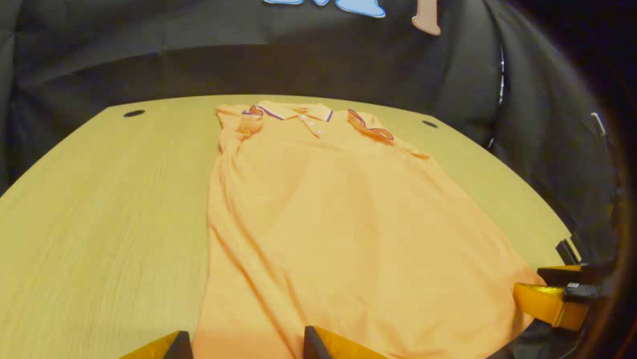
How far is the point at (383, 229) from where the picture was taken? Approx. 0.263 m.
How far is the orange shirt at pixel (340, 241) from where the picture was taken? Approx. 0.235 m.
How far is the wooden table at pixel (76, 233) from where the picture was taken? Approx. 0.165 m.
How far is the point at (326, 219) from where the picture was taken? Approx. 0.259 m.
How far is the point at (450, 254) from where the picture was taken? Approx. 0.249 m.
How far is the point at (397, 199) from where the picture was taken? Approx. 0.322 m.
